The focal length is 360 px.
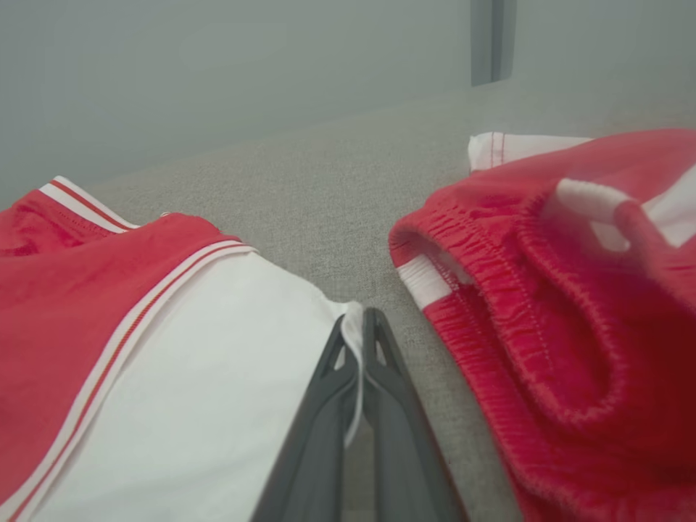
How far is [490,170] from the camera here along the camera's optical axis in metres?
0.14

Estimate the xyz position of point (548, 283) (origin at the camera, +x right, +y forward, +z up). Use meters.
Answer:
(0.061, 0.107, -0.007)

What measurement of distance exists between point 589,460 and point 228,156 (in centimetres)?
29.5

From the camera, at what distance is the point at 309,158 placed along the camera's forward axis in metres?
0.25

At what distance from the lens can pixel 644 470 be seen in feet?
0.26

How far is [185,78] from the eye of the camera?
0.51 metres

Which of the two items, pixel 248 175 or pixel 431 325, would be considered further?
pixel 248 175

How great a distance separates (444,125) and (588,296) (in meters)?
0.18

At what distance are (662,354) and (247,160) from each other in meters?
0.26

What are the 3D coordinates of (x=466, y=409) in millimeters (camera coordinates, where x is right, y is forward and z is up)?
(37, 110, -46)

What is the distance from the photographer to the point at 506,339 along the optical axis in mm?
97

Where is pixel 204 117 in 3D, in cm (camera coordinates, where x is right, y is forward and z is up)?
(-22.1, 55.2, 22.1)

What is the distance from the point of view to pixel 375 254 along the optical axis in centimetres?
16.2

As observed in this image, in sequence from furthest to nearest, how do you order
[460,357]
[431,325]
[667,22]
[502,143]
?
1. [667,22]
2. [502,143]
3. [431,325]
4. [460,357]

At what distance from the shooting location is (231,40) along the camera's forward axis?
0.48 meters

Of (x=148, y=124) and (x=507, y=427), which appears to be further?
(x=148, y=124)

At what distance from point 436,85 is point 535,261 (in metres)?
0.50

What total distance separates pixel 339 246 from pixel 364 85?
0.43 meters

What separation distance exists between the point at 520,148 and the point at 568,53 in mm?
481

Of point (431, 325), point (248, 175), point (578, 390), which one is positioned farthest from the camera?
point (248, 175)

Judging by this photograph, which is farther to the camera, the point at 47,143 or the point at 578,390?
the point at 47,143

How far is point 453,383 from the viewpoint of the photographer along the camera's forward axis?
0.12 m

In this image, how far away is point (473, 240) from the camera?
115mm
